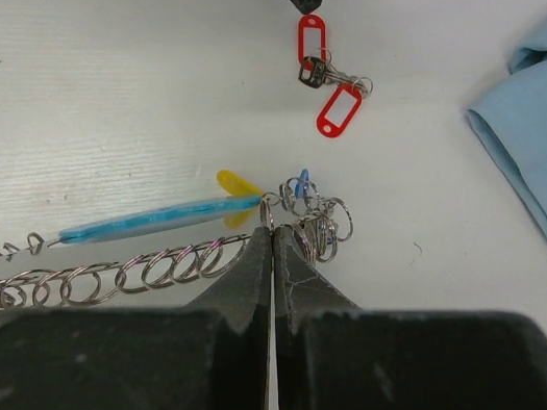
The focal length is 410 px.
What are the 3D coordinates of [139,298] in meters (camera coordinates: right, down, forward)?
(-0.082, 0.057, 0.252)

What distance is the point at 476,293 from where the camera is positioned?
0.30 m

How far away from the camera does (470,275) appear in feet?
1.00

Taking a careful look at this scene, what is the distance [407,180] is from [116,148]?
0.21 m

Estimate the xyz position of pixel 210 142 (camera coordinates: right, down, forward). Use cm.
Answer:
(-4.3, -4.4, 28.0)

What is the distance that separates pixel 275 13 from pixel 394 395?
329mm

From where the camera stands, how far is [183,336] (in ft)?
0.11

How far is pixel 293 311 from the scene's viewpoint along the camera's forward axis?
0.07 m

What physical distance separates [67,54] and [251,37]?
0.13 m

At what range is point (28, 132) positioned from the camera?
0.832 feet

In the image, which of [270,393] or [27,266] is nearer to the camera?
[270,393]

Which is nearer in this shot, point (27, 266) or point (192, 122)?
point (27, 266)

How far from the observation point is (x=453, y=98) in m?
0.34

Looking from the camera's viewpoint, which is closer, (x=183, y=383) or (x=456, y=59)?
(x=183, y=383)

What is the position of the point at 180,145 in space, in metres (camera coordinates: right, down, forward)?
(-0.063, -0.041, 0.275)

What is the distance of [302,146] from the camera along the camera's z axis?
11.64 inches

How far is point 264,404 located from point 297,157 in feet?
0.77

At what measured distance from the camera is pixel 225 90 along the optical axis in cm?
29.0

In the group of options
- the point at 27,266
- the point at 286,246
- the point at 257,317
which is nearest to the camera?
the point at 257,317

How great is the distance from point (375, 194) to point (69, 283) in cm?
21.1

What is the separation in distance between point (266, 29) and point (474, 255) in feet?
0.78

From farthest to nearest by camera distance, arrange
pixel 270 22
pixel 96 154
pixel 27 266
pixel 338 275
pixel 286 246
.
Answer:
pixel 270 22 → pixel 338 275 → pixel 96 154 → pixel 27 266 → pixel 286 246

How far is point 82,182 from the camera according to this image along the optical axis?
0.26 metres
